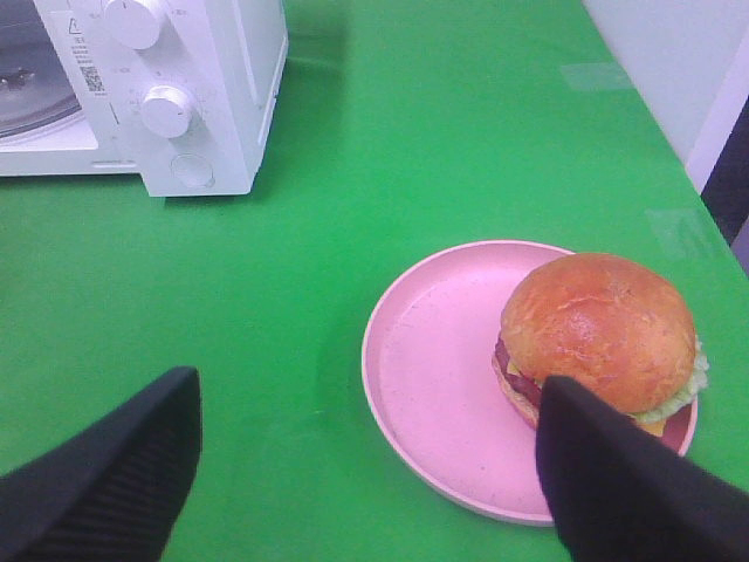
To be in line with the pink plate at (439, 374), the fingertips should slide 48 mm right.
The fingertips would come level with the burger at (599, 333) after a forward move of 153 mm.
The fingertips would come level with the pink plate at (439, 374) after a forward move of 238 mm.
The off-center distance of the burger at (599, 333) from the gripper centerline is 113 mm right.
